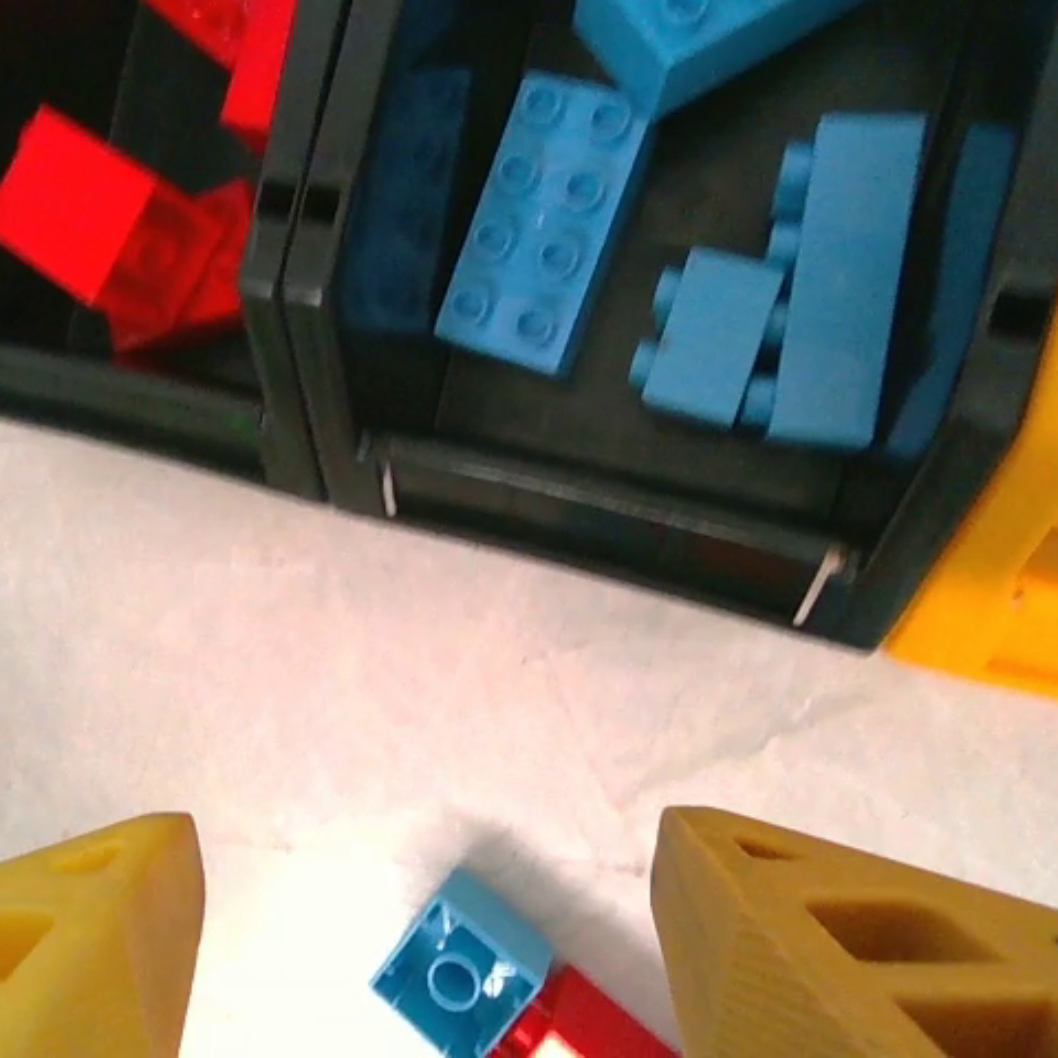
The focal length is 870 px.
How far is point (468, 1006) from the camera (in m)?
0.20
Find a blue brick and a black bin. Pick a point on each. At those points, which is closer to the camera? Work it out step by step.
Blue brick: pixel (466, 970), depth ~ 20.9 cm
Black bin: pixel (598, 497), depth ~ 17.2 cm
Compare the depths: 17.2 < 20.9
Closer: black bin
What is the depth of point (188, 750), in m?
0.25
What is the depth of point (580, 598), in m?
0.22
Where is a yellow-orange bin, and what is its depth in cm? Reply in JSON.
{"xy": [1039, 598], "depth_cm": 14.8}
